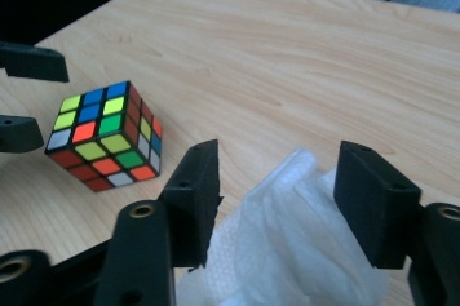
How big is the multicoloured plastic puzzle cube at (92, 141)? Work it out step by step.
Physical size ≈ 8.3 cm
Opposite edges: (49, 154), (159, 123)
Size in pixels = √((159 − 49)² + (154 − 123)²) = 114 px
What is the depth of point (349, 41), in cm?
28.1
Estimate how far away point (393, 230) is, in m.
0.073
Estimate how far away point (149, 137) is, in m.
0.220
